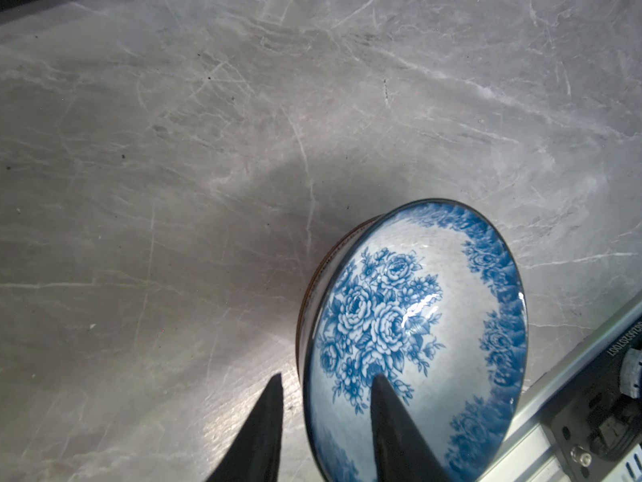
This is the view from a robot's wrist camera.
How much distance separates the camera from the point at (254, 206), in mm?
173 millimeters
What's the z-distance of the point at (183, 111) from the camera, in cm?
16.6 centimeters
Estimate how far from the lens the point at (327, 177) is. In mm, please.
181 millimeters
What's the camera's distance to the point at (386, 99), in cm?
18.9 centimeters
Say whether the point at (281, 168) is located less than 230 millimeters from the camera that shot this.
yes
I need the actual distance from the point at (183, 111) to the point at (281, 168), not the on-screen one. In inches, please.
2.6 inches
